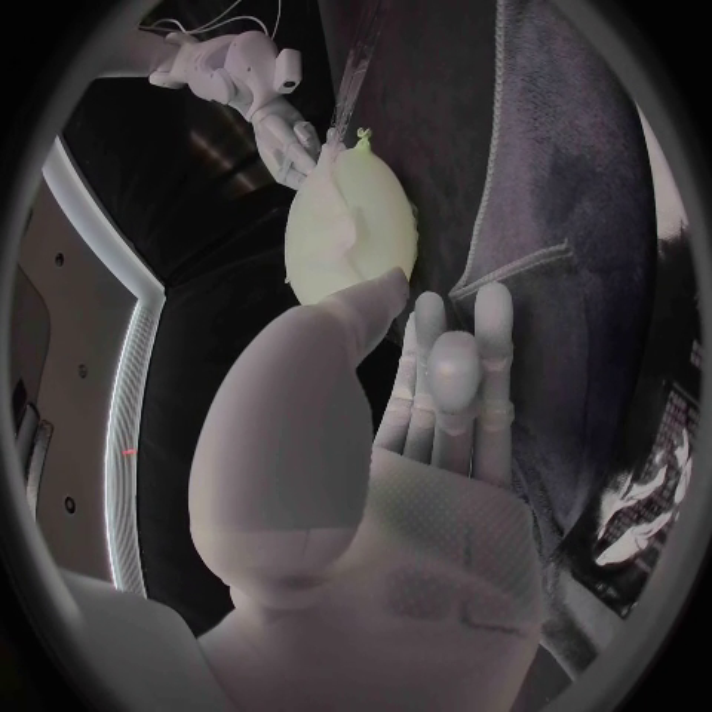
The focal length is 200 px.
The range offset of pixel column 460, row 160 beyond pixel column 484, row 163 is 0.021 m.
Pixel column 257, row 254 and pixel column 536, row 367 sit about 1.047 m from each other.
Looking through the camera, pixel column 211, row 267 is about 0.899 m away.
Looking through the camera, pixel column 536, row 367 is about 0.098 m away.
